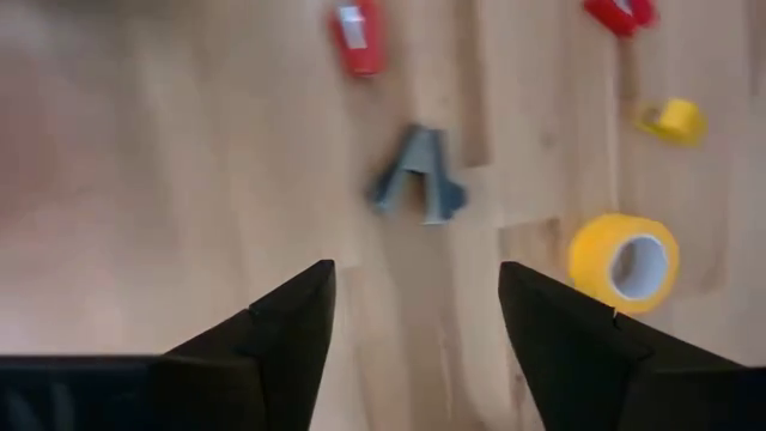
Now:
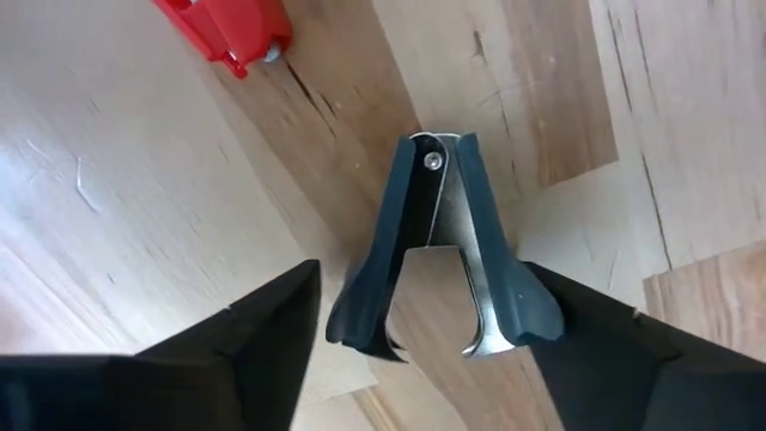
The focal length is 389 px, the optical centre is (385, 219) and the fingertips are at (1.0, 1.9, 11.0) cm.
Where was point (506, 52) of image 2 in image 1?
[454, 109]
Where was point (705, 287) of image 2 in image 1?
[522, 239]
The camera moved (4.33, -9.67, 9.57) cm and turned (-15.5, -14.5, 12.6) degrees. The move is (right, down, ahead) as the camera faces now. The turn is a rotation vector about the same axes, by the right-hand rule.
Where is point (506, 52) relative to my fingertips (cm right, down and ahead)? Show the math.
In image 1: (454, 109)
Lens distortion: small
Without the rotation = (454, 109) rotated by (15.5, 14.5, -12.6) degrees = (534, -61)
Parallax in y = -61 - 52 = -113 px
Pixels from centre = -61 - 219 = -280 px
Depth = (focal length * move down - pixels from centre * move ahead) / parallax = (389 * (-9.67) - (-280) * 9.57) / (-113) = (-3761.63 - (-2679.6)) / (-113) = -1082.03 / (-113) = 9.6 cm
Right of the camera = (x - centre x) * depth / focal length = (506 - 385) * 9.6 / 389 = 3.0 cm
Down from the camera = (y - centre y) * depth / focal length = (52 - 219) * 9.6 / 389 = -4.1 cm
From the fingertips = (right, down, depth) - fingertips = (3.0, -4.1, 9.6) - (1.0, 1.9, 11.0) = (2.0, -6.0, -1.4) cm
Would the fingertips close on that exact spot? no
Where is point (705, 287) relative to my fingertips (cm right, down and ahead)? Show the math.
In image 1: (522, 239)
Lens distortion: small
Without the rotation = (522, 239) rotated by (15.5, 14.5, -12.6) degrees = (643, 79)
Parallax in y = 79 - 287 = -208 px
Pixels from centre = 79 - 219 = -140 px
Depth = (focal length * move down - pixels from centre * move ahead) / parallax = (389 * (-9.67) - (-140) * 9.57) / (-208) = (-3761.63 - (-1339.8)) / (-208) = -2421.83 / (-208) = 11.6 cm
Right of the camera: about 9.7 cm
Down from the camera: about 2.1 cm
From the fingertips = (right, down, depth) - fingertips = (9.7, 2.1, 11.6) - (1.0, 1.9, 11.0) = (8.7, 0.2, 0.6) cm
Would the fingertips close on that exact spot? no
